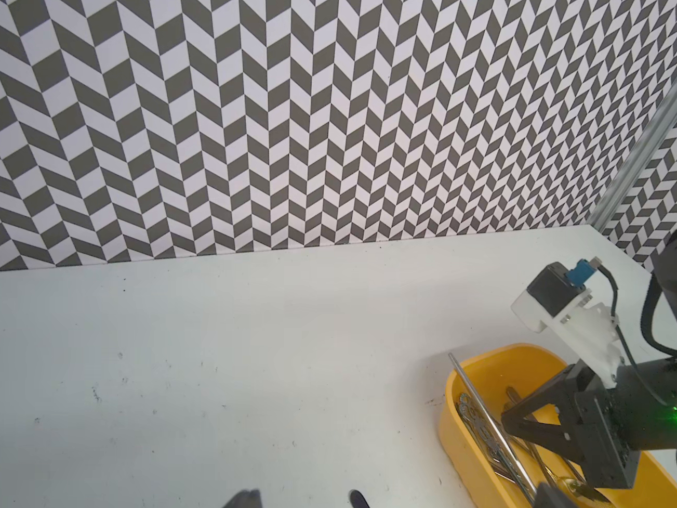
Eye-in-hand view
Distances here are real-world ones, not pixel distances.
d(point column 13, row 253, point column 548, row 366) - 62.0cm
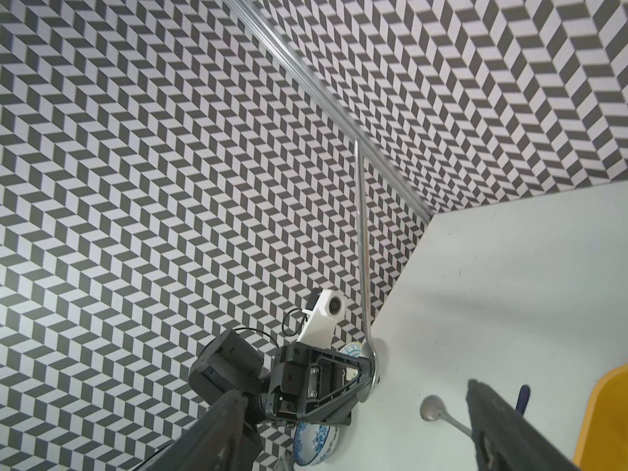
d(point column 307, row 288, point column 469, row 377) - 41.7cm
